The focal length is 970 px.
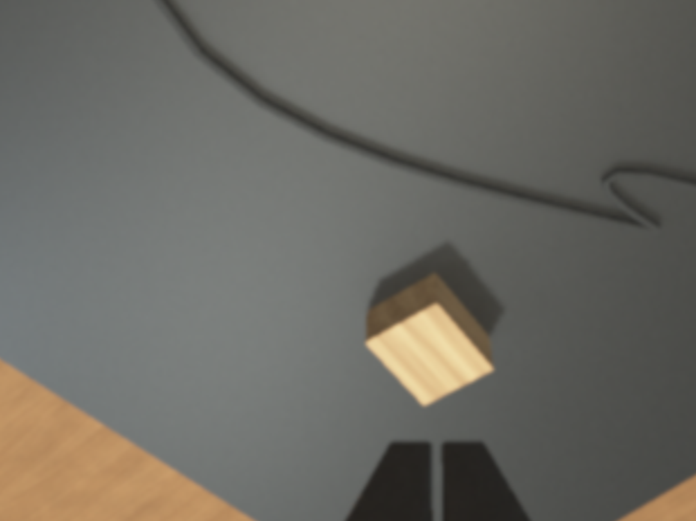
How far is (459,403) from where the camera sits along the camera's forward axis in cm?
46.0

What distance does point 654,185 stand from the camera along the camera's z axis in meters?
0.39

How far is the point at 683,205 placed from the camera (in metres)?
0.39

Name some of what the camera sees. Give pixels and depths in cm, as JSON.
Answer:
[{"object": "block", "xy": [427, 340], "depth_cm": 41.1}]

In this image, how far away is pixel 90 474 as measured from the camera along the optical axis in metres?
1.69

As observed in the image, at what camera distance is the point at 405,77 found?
36.4 cm
